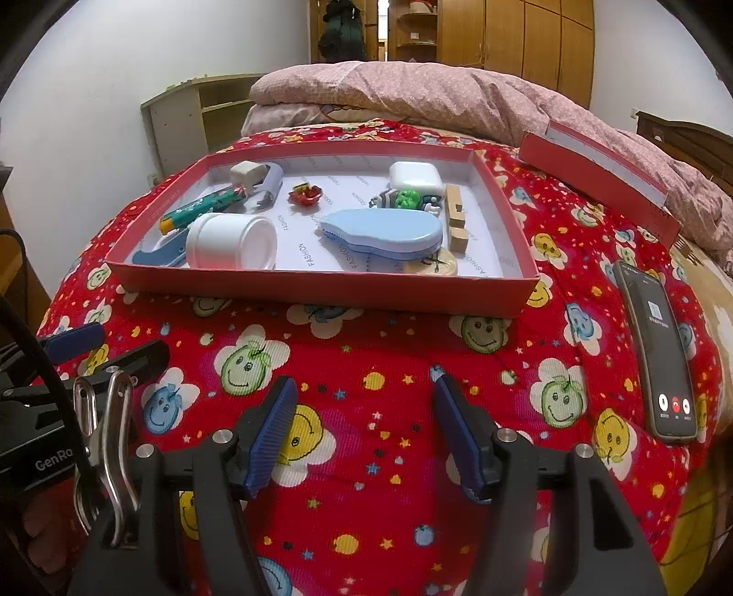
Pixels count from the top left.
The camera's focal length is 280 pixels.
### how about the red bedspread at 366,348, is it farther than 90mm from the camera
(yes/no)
yes

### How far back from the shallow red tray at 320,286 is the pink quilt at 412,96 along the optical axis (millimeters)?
434mm

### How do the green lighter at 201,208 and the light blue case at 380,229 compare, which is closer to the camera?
the light blue case

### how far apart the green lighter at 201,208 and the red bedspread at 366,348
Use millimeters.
174mm

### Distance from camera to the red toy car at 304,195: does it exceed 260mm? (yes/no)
no

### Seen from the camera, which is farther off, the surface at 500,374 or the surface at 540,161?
the surface at 540,161

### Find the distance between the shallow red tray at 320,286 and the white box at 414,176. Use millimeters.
129mm

